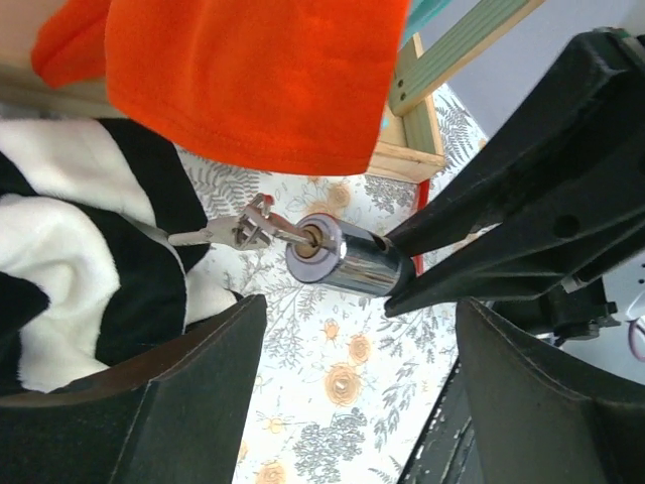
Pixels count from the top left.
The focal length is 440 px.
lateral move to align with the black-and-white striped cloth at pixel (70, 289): Left by 17.1 cm.
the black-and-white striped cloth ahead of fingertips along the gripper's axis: 5.9 cm.
